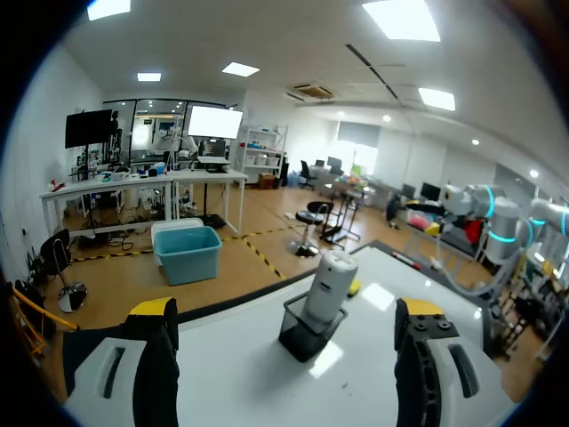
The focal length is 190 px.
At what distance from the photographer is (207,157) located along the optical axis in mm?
1976

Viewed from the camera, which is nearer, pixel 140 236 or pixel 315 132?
pixel 140 236

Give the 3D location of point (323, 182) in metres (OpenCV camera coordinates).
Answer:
(0.954, -1.054, 5.163)

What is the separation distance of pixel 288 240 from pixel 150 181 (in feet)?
5.612

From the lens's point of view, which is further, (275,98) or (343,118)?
(343,118)

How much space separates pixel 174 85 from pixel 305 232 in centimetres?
490.4

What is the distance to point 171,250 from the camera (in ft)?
4.583

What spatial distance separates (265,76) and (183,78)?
2011 mm

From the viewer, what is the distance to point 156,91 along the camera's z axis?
331.2 cm

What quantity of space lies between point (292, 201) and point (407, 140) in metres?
3.313

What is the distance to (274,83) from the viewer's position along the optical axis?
3272 millimetres

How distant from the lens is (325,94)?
351.8 cm

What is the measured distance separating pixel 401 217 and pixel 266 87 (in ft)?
15.134

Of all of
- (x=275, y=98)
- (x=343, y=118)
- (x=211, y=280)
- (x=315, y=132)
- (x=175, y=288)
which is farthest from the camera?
(x=315, y=132)

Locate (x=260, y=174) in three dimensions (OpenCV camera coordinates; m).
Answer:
(-0.694, -1.122, 4.517)

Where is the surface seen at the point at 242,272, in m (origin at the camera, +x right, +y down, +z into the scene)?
(-0.422, 0.471, 1.617)

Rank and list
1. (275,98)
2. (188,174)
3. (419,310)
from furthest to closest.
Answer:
(275,98)
(188,174)
(419,310)

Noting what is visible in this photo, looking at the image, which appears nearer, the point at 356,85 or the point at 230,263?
the point at 230,263

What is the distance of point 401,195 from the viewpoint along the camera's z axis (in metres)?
4.022

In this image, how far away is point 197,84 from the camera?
11.218 feet

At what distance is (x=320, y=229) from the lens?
2839mm

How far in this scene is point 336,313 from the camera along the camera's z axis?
0.761ft

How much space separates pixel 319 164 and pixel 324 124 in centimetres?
132.5
